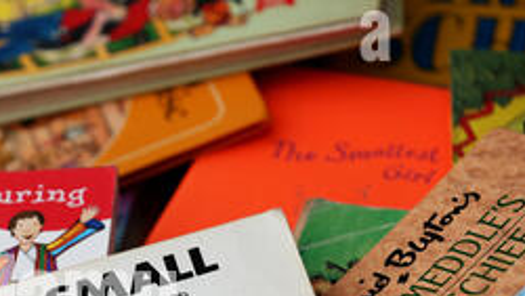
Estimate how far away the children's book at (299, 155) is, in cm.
70.3
